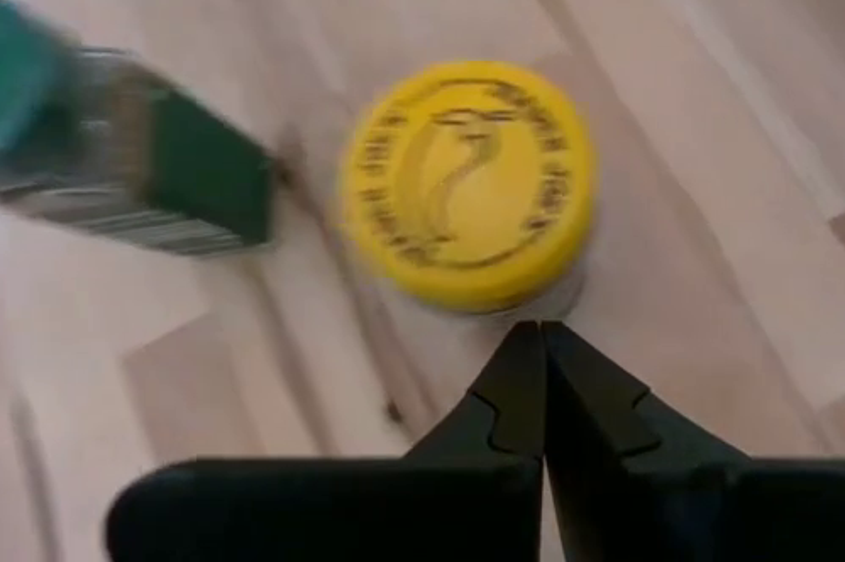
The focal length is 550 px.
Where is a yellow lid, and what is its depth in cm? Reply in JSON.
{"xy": [466, 185], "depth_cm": 10.0}
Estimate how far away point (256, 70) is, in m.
0.243
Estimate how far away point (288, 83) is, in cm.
23.9
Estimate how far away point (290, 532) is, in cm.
3.5
